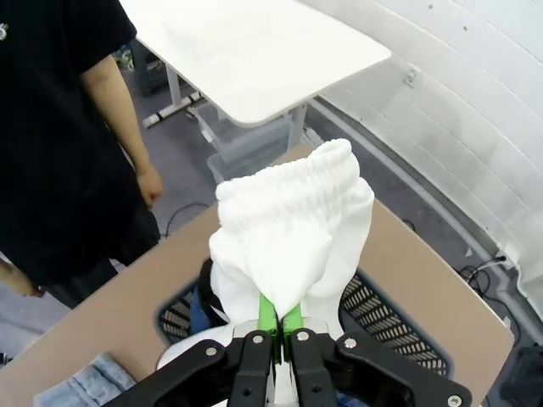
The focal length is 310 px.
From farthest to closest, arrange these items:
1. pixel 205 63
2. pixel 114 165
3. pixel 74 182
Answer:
pixel 205 63 → pixel 114 165 → pixel 74 182

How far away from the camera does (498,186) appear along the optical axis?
4.031ft

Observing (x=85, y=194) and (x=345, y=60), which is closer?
(x=85, y=194)

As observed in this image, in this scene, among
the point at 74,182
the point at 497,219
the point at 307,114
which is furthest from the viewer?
the point at 307,114

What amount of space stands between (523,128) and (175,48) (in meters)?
1.392

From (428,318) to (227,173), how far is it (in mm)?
1256

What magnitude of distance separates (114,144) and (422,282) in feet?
1.961

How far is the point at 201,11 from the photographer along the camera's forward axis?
926 mm

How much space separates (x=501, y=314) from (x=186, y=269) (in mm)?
1717

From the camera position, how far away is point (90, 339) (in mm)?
394

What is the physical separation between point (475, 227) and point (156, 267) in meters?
1.665

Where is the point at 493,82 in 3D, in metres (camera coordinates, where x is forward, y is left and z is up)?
(0.985, -0.950, 0.519)

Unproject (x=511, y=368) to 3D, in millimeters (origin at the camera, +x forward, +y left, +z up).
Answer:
(1136, -1340, -912)

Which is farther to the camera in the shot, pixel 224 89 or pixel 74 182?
pixel 224 89

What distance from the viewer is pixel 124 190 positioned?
54.6 centimetres

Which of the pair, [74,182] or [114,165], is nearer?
[74,182]

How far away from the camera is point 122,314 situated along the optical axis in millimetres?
422

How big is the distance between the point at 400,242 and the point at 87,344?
0.552 meters

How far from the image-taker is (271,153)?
171.5cm

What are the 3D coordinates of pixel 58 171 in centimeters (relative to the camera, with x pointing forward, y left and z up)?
(38.3, 31.7, 4.9)

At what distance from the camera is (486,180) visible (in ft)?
4.194

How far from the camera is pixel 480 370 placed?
1.262ft

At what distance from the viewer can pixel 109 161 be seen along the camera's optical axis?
1.568ft
